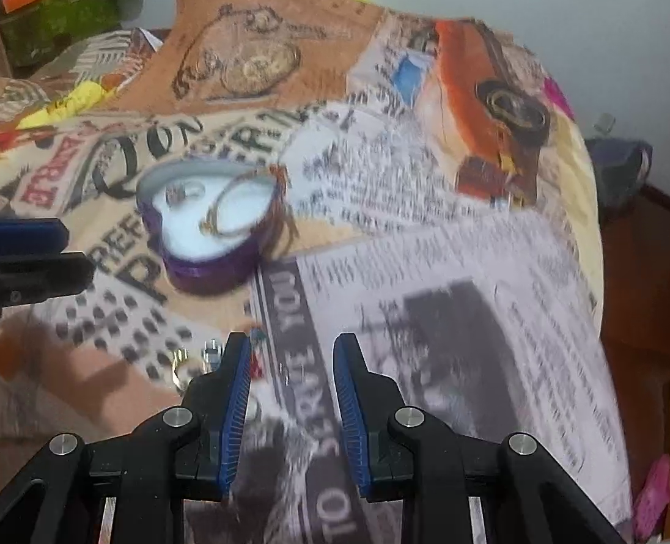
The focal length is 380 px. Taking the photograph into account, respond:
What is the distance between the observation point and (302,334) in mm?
207

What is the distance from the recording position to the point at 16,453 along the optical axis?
118mm

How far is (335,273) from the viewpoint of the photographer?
239mm

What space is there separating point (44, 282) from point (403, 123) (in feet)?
1.328

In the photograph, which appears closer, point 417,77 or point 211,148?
point 211,148

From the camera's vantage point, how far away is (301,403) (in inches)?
7.18

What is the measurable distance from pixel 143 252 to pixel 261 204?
86mm

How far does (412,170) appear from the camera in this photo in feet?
1.005

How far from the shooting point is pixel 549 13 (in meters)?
0.954

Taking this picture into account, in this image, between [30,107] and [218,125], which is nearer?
[218,125]

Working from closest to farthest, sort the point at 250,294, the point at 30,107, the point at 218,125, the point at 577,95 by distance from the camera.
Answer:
the point at 250,294 → the point at 218,125 → the point at 30,107 → the point at 577,95

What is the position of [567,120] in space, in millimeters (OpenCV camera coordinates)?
(411, -249, 523)

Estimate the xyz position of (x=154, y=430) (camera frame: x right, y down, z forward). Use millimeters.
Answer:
(-38, 35, 70)

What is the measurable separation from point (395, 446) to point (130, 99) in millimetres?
639

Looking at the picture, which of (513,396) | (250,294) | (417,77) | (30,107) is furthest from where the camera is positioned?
(30,107)

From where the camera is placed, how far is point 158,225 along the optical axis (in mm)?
208

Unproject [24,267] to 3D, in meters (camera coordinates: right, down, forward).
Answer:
(-0.111, 0.000, 0.102)

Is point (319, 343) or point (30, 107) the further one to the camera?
point (30, 107)

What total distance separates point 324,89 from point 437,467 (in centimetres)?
49.6

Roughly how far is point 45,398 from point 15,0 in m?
1.629

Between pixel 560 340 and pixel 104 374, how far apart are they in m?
0.271

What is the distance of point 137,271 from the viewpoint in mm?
218

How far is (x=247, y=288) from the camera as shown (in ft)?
0.746
